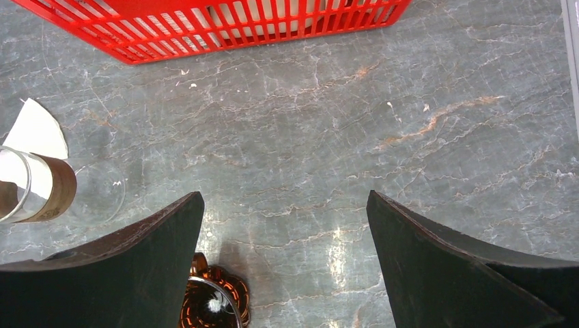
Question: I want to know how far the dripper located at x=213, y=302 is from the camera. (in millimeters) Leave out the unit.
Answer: 361

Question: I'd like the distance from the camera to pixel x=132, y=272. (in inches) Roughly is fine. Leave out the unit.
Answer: 3

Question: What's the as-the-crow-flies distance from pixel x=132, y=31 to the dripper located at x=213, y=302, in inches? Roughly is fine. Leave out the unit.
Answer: 13

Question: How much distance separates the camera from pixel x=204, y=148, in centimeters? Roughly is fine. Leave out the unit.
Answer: 39

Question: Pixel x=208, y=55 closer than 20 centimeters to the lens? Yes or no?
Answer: no

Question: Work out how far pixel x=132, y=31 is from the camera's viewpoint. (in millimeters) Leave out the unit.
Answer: 328

